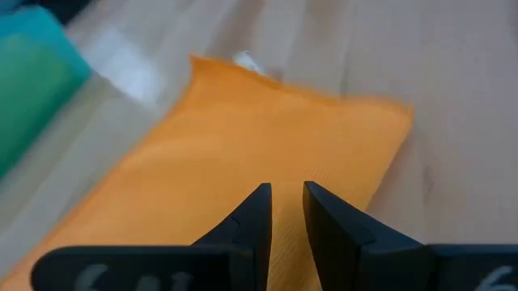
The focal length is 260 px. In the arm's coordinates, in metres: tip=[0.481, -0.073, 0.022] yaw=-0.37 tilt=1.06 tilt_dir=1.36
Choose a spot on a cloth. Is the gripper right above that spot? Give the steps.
Cloth: at (251, 132)
Going straight down, the gripper lands at: (295, 216)
Gap right in the image ≈ -0.024 m
Gap up in the image ≈ 0.062 m
Image right, in the arm's axes = (cos(yaw), sin(yaw)) = (cos(-0.37), sin(-0.37)) = (0.932, -0.362)
Image up, in the arm's axes = (-sin(yaw), cos(yaw)) = (0.362, 0.932)
Move = gap right * image right + gap up * image up = -0.024 * (0.932, -0.362) + 0.062 * (0.362, 0.932) = (0.000, 0.066) m
New position = tip + move = (0.481, -0.073) + (0.000, 0.066) = (0.481, -0.007) m
Length of the move = sqrt(0.000^2 + 0.066^2) = 0.066 m
Lined up (within 0.02 m)? 0.066 >= 0.02, so no
